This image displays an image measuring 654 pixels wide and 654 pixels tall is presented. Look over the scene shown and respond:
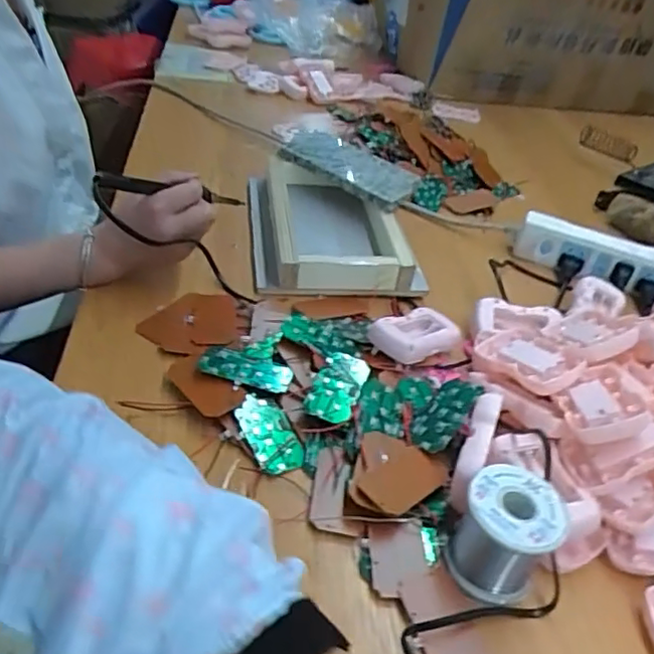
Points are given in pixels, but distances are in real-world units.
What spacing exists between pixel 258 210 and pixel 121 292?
204 mm

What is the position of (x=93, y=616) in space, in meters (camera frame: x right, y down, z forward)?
(-0.075, 0.093, 0.201)

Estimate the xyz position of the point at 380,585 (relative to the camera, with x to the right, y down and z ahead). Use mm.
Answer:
(34, 162, 392)

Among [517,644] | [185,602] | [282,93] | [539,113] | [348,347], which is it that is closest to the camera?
[185,602]

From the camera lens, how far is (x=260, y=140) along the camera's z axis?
0.923 m

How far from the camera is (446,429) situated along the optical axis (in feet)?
1.571

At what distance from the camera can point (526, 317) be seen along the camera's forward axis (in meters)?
0.608

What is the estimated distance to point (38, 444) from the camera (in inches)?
8.69

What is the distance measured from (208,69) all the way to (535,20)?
592 millimetres

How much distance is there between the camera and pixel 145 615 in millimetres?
199

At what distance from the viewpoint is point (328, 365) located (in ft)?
1.689

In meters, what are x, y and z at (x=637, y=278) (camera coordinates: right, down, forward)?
(0.354, -0.056, 0.713)

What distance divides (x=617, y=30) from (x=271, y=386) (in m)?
1.112

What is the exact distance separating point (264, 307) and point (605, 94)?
41.04 inches

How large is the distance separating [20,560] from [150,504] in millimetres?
45

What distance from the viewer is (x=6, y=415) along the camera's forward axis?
0.220 m

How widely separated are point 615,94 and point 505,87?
268 millimetres

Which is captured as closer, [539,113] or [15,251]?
[15,251]

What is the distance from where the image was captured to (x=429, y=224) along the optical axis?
2.583ft

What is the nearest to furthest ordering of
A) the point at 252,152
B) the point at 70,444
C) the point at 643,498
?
the point at 70,444, the point at 643,498, the point at 252,152

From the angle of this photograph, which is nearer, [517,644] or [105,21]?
[517,644]

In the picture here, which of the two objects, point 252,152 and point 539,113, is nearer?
point 252,152

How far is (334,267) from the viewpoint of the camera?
2.046 ft
